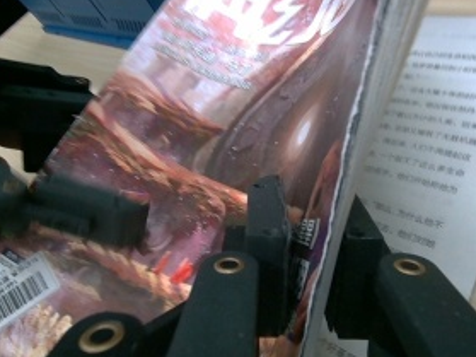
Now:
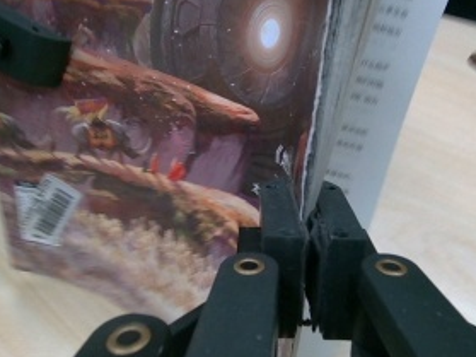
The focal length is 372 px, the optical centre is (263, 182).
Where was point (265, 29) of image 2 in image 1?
moved
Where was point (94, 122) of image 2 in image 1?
moved
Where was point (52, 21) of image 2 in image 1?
moved
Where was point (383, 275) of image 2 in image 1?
on the gripper
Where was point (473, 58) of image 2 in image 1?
out of view
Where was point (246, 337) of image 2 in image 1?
on the gripper
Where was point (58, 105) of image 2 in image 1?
moved
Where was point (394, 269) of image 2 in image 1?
on the gripper
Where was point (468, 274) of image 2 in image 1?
out of view
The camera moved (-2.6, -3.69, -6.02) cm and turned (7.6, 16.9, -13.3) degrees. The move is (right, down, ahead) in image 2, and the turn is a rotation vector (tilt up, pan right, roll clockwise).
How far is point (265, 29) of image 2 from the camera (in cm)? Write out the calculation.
Match in image 1: it moved, so can't triangulate
Depth by eye ~ 10.0 cm
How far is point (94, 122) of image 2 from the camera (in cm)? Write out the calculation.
Match in image 1: it moved, so can't triangulate
Depth by eye ~ 16.3 cm
